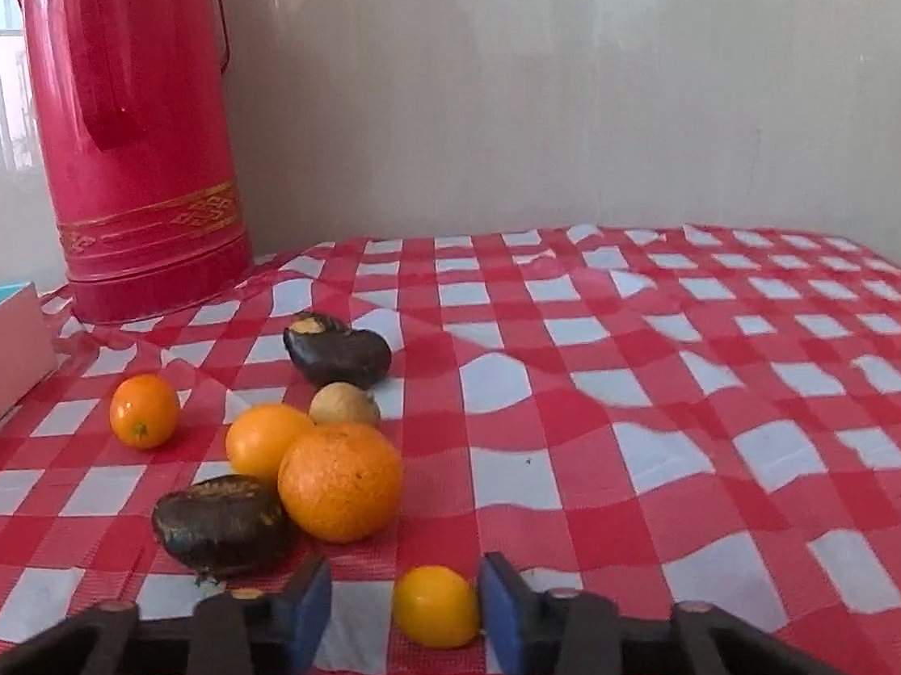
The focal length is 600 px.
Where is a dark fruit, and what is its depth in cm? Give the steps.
Location: (225, 526)
Edge pixels: (208, 479), (240, 575)
Size in the image = √((240 − 208)² + (575 − 479)²) = 101 px
Actual size ≈ 3.1 cm
Distance from the camera = focal length × actual size ÷ size in the image = 600 × 3.1 ÷ 101 = 18.4 cm
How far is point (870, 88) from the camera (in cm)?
40.3
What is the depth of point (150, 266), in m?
0.375
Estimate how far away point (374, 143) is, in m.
0.472
